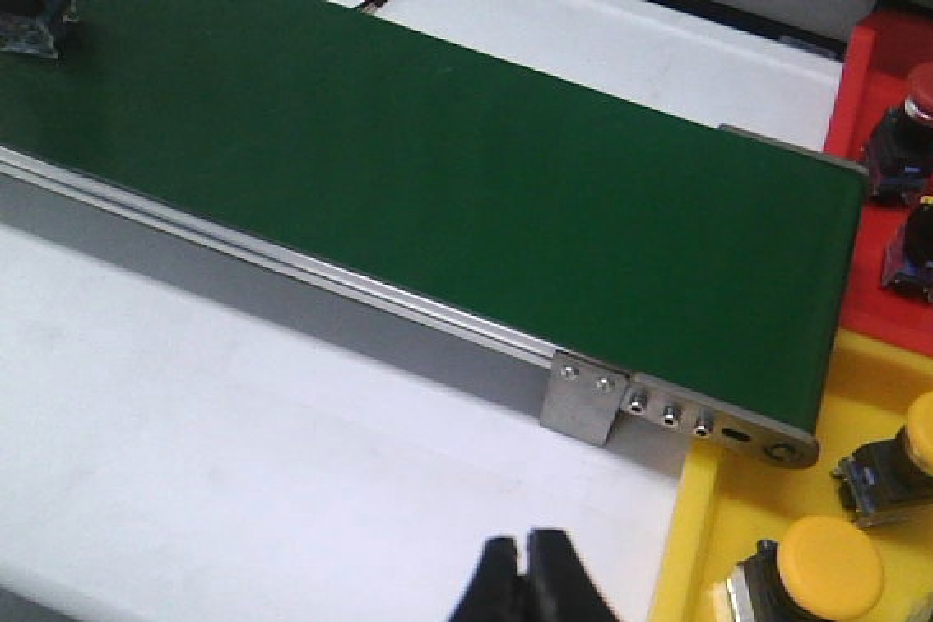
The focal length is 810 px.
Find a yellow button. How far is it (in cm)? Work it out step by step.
Position in the image: (828, 563)
Edges: (777, 567), (881, 567)
Size in the image = 881 - 777 = 104 px
Physical size ≈ 3.7 cm
Depth = focal length * physical size / size in the image = 810 * 3.7 / 104 = 28.8 cm
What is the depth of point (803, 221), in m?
0.379
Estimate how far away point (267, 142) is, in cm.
37.6
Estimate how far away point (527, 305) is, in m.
0.344
